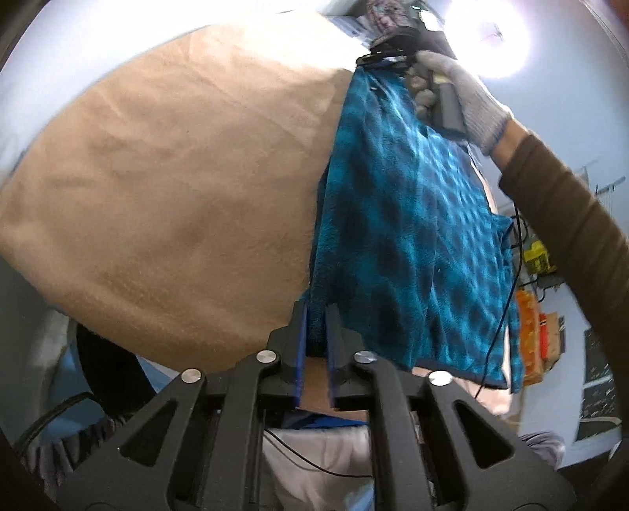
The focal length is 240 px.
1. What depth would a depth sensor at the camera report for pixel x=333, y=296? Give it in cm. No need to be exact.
~14 cm
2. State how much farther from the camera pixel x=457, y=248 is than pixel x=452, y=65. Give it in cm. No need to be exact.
~10 cm
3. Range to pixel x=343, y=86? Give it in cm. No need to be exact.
~27 cm
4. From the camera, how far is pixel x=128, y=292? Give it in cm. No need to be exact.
~9 cm
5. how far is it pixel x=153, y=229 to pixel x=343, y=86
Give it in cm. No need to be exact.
~30 cm
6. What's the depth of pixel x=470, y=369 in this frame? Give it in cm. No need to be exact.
~22 cm
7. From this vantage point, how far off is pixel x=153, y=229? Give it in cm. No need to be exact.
~10 cm
